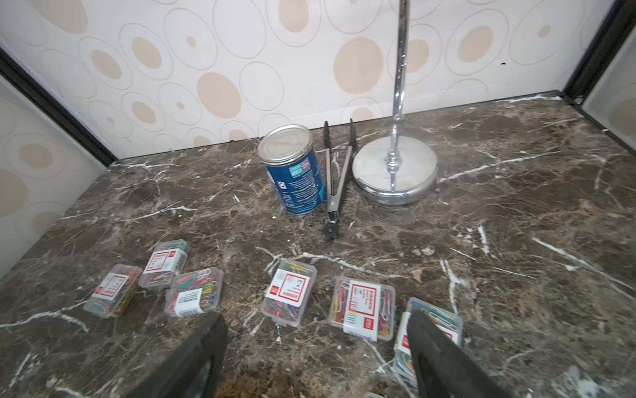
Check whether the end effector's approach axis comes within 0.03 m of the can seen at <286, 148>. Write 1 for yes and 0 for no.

0

